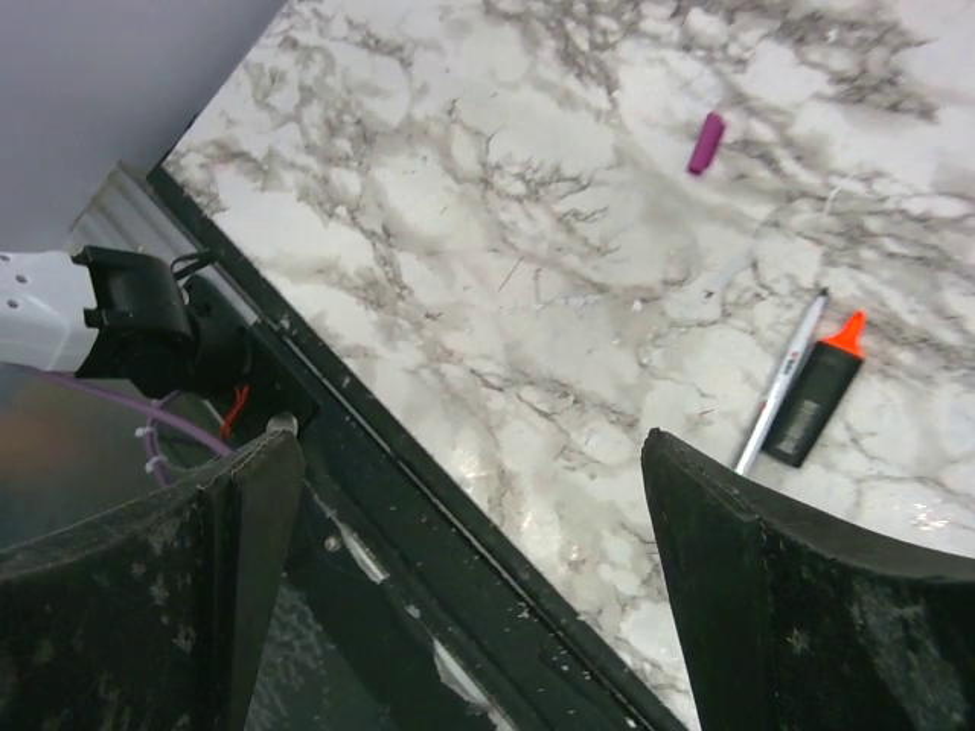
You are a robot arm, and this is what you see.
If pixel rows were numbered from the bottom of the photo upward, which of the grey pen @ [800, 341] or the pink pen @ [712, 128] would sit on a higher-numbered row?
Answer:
the pink pen
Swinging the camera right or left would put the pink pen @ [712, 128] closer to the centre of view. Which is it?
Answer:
right
